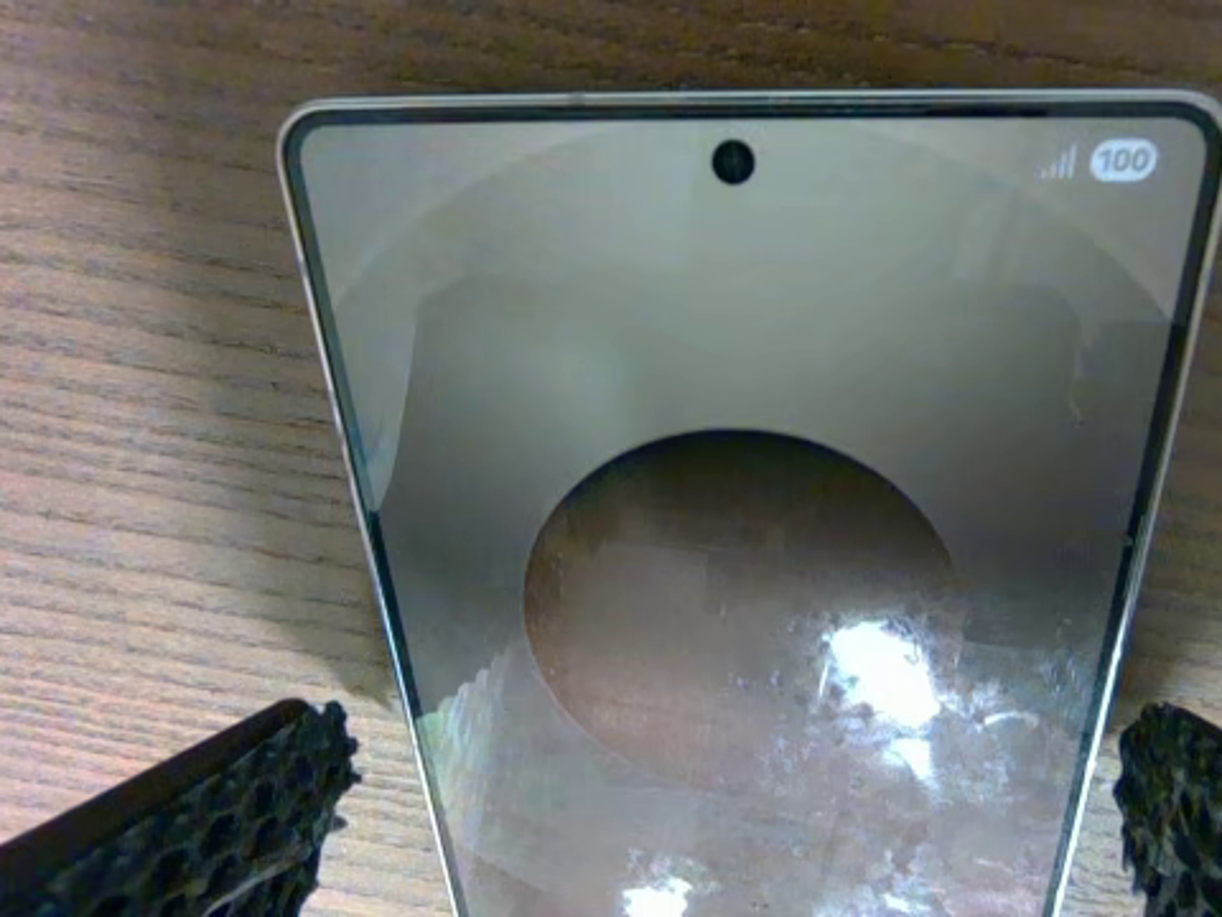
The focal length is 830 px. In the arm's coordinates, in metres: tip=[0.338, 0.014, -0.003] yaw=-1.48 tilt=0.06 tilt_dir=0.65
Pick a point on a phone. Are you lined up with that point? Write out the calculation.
Phone: pixel (754, 340)
Where the gripper would land: (727, 752)
Error right in the image ~ 0.002 m
Error up in the image ~ 0.049 m
Image right, in the arm's axes = (cos(yaw), sin(yaw)) = (cos(-1.48), sin(-1.48)) = (0.091, -0.996)
Image up, in the arm's axes = (-sin(yaw), cos(yaw)) = (0.996, 0.091)
Move = error right * image right + error up * image up = 0.002 * (0.091, -0.996) + 0.049 * (0.996, 0.091) = (0.049, 0.002) m
Goal = tip + move = (0.338, 0.014) + (0.049, 0.002) = (0.387, 0.016) m
Distance to move = sqrt(0.049**2 + 0.002**2) = 0.049 m
Lined up (within 0.02 m)? 0.049 >= 0.02, so no
